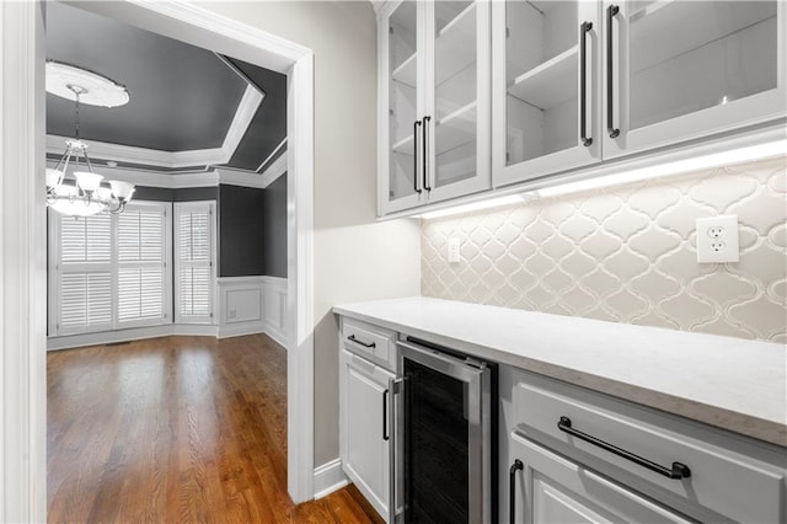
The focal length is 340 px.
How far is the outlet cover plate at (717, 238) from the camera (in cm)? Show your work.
Edges: (718, 215), (718, 263)
True size ≈ 13.7 cm
Size in pixels = 263 - 215 = 48 px
Distance = focal length × true size / size in pixels = 340 × 13.7 / 48 = 97.0 cm
